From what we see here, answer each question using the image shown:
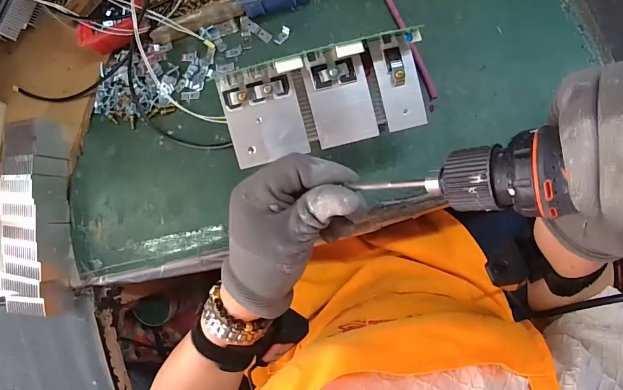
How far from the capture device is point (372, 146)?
445mm

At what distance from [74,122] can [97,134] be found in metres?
0.047

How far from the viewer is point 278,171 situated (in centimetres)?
26.0

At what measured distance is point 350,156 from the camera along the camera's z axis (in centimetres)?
44.6

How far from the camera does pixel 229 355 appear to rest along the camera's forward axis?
320 mm

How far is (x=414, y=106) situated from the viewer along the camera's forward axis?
0.347 m

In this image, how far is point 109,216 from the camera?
0.465 metres

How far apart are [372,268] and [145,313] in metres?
0.479

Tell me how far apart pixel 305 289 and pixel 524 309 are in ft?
1.093

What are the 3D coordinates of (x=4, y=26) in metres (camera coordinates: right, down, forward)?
(-0.503, -0.283, 0.458)

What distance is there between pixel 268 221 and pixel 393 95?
0.172 m

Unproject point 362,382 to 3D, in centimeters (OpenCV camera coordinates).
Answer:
(3.7, 12.5, 24.0)

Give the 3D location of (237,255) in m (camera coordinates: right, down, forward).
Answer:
(-0.053, 0.044, 0.275)

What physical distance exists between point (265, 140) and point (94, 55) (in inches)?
12.97

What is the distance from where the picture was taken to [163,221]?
1.505ft

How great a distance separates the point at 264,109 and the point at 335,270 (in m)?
0.321

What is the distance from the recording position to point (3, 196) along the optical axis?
422 mm

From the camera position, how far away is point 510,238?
28.0 centimetres
